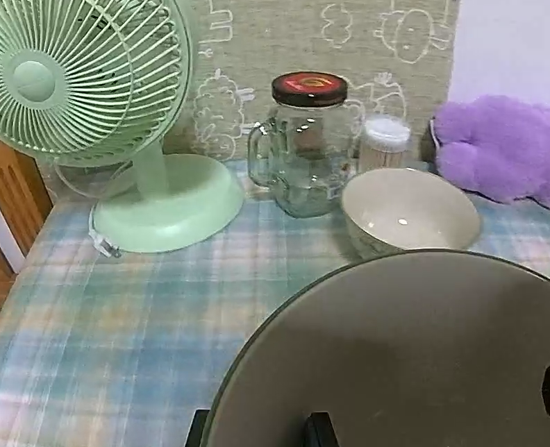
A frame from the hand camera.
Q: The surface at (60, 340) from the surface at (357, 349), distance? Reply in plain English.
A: The distance from the surface at (60, 340) to the surface at (357, 349) is 0.310 meters.
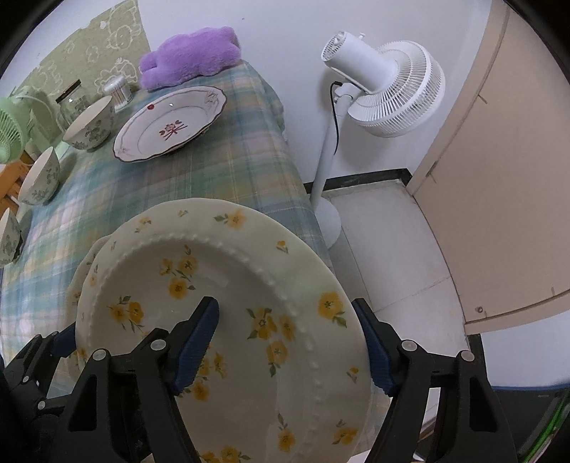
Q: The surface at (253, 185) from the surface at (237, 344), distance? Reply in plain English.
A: The distance from the surface at (253, 185) to the surface at (237, 344) is 0.157 meters.
